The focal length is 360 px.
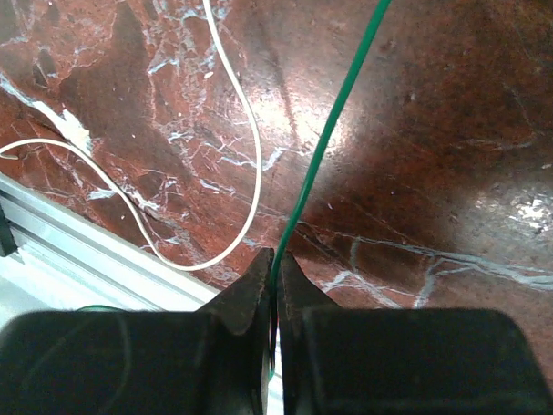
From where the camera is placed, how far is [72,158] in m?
0.195

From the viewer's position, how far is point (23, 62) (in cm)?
17.4

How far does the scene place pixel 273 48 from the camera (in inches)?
4.53

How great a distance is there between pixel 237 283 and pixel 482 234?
0.261 feet

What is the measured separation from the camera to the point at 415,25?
0.095 metres

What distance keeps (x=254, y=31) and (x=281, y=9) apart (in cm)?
1.2

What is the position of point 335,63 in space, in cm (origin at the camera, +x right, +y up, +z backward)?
(1.8, 4.4, -10.9)

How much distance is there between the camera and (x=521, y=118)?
9.4 centimetres

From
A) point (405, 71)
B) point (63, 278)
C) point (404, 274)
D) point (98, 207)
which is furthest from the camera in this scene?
point (63, 278)

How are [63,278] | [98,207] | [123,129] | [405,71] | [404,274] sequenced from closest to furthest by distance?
[405,71]
[404,274]
[123,129]
[98,207]
[63,278]

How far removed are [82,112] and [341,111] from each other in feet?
0.423

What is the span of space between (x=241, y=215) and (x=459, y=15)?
0.106 metres

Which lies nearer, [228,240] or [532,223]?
[532,223]

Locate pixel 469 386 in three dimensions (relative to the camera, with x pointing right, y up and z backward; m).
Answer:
(0.016, -0.015, -0.029)

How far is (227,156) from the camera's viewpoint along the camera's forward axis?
0.146 meters

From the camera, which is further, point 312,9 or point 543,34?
point 312,9

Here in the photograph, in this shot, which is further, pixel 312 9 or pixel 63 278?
pixel 63 278

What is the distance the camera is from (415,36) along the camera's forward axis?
3.78 inches

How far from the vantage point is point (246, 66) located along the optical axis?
122 millimetres

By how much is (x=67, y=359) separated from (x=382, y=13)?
104 millimetres

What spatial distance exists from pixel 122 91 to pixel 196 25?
51mm

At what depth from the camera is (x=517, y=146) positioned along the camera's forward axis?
98 mm

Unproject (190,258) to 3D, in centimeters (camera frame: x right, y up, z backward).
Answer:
(-4.6, -2.7, -19.1)
